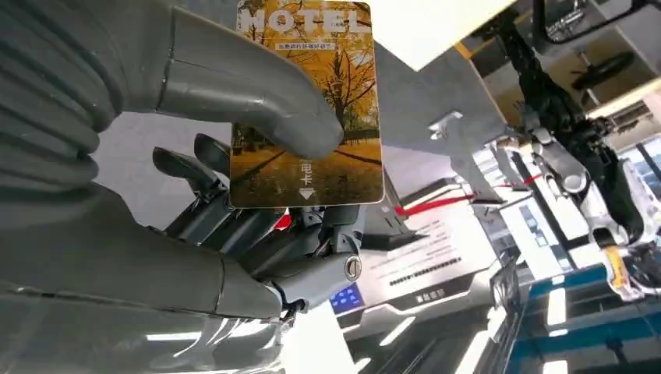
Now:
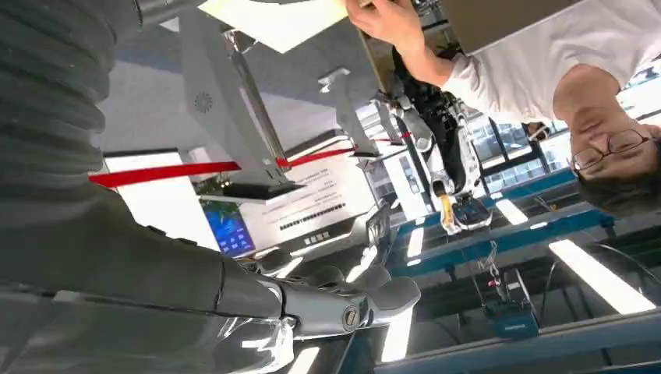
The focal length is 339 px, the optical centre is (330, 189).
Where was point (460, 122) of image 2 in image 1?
[622, 154]
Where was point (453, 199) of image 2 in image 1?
[623, 253]
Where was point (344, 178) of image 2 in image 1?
[458, 230]
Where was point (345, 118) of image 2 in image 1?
[461, 163]
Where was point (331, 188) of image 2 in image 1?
[444, 241]
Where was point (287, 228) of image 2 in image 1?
[397, 284]
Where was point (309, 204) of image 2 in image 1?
[420, 258]
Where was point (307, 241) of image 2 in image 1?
[419, 298]
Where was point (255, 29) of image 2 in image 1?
[390, 39]
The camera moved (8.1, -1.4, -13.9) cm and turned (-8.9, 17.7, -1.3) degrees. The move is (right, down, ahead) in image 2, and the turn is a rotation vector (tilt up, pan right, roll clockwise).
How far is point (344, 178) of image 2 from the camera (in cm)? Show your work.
In image 1: (458, 230)
Lens distortion: small
Corrected for the turn = (458, 230) rotated by (8.9, -17.7, 1.3) degrees = (347, 177)
Shift in x = 347 - 344 = 3 px, too small to triangulate
Estimated depth ≈ 801.9 cm
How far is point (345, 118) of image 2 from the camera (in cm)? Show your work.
In image 1: (461, 163)
Lens distortion: small
Corrected for the turn = (461, 163) rotated by (8.9, -17.7, 1.3) degrees = (353, 114)
Shift in x = 353 - 345 = 8 px, too small to triangulate
Estimated depth ≈ 375.7 cm
